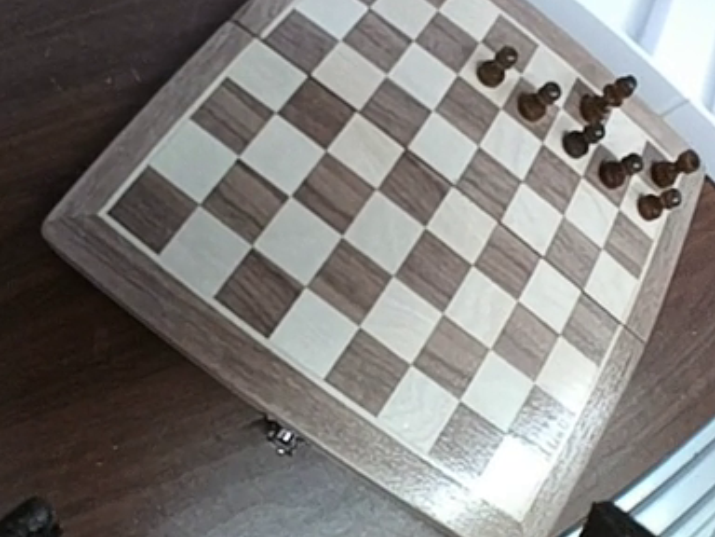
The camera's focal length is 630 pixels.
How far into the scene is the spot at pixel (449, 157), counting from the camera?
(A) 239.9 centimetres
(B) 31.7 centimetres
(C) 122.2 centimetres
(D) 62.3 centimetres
(B)
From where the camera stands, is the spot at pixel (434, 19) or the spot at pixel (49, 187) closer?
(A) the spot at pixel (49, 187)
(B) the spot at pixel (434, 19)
(A)
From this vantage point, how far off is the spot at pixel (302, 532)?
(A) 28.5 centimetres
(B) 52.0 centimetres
(A)
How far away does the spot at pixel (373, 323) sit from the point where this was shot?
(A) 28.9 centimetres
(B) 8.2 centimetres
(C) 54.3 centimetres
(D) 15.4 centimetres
(A)
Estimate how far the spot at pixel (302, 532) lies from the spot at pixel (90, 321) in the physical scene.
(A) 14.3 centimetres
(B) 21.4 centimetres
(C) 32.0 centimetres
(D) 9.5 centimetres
(A)
